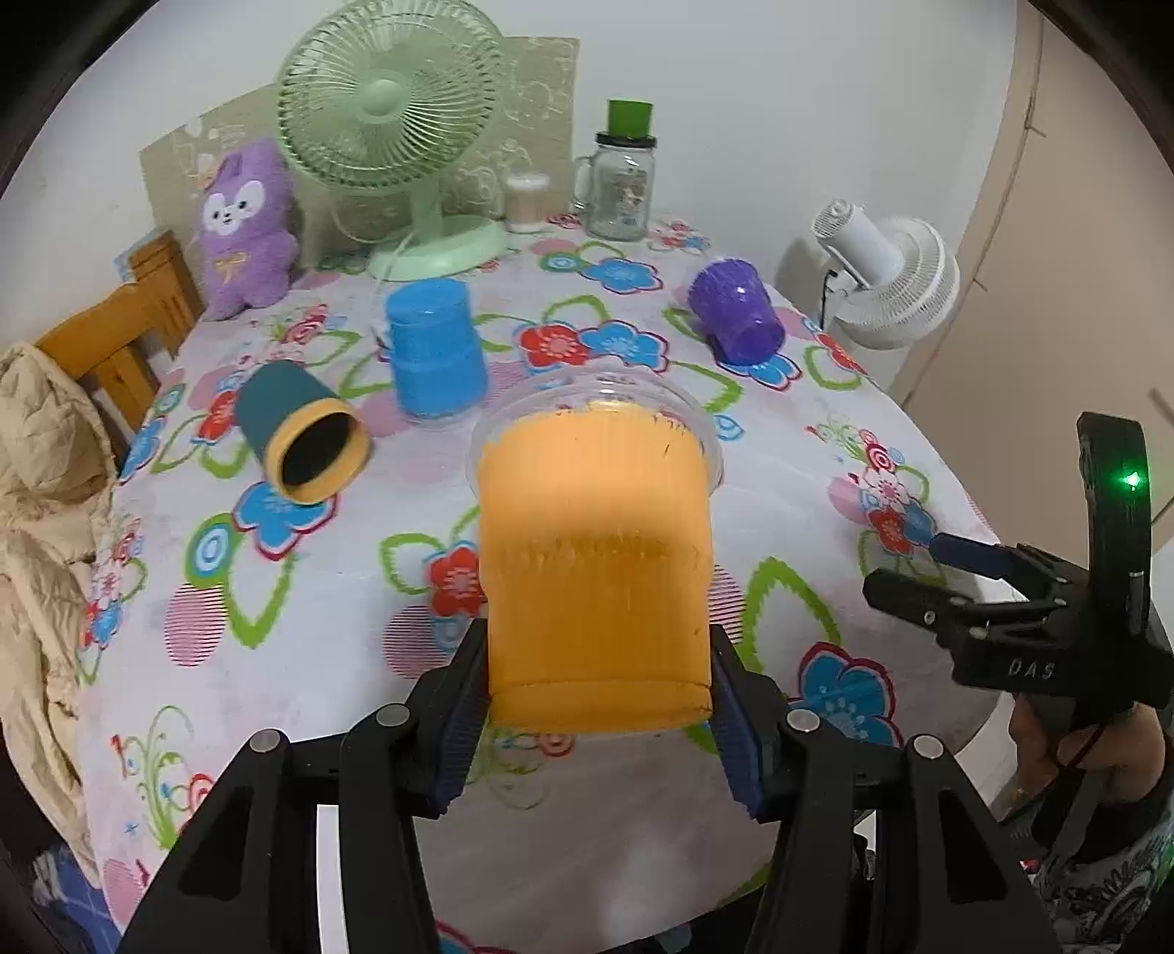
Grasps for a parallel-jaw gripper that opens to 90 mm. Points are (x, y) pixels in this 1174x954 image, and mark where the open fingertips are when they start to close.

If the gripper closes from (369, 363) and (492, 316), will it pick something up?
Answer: Yes

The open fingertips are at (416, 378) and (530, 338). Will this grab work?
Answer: No

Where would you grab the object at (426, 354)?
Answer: [[376, 354], [491, 326]]

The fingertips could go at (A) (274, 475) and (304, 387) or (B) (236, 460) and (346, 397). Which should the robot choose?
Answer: B

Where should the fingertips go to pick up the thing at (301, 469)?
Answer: [[242, 465], [338, 390]]

